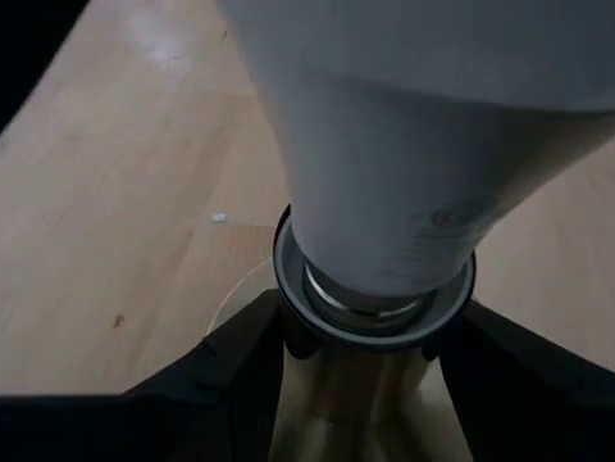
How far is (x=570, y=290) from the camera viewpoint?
0.17m

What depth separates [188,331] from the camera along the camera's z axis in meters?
0.17

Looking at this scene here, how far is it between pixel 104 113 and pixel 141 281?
12.9cm

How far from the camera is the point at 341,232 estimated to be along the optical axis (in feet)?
0.20

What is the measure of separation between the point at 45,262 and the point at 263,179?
4.20 inches

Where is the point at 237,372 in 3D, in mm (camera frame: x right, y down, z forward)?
(-11, 21, 63)

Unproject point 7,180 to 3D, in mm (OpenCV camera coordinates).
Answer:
(-158, -27, 223)

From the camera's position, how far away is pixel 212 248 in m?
0.19

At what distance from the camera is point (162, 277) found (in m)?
0.18

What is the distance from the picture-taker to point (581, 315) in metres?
0.16

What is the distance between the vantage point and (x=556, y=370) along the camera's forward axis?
6.3 cm

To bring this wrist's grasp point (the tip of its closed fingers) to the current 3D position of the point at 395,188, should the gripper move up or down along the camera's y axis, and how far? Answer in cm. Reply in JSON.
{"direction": "up", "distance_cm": 2.5}

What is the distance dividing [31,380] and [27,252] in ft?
0.21

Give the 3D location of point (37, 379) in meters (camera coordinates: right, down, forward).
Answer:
(-0.101, 0.055, 0.157)

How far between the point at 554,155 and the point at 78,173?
9.22 inches

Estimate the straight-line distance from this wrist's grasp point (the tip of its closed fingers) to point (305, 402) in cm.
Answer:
4.0

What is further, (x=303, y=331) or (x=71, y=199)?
(x=71, y=199)

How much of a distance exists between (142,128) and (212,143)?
0.147ft

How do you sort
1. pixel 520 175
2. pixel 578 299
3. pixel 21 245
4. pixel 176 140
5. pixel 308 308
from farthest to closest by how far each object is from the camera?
pixel 176 140 → pixel 21 245 → pixel 578 299 → pixel 308 308 → pixel 520 175

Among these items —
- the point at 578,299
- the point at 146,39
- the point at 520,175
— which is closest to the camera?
the point at 520,175

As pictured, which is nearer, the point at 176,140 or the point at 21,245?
the point at 21,245

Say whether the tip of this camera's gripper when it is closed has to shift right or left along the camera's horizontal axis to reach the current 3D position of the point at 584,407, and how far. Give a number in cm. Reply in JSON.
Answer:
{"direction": "right", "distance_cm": 2.3}

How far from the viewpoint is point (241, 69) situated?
0.904 feet

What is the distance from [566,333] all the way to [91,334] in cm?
18.7

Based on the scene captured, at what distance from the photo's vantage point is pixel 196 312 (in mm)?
170

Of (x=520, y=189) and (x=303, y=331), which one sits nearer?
(x=520, y=189)

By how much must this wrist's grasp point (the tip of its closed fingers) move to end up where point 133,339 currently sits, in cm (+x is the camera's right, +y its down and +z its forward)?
(-8.2, 2.2, 5.5)
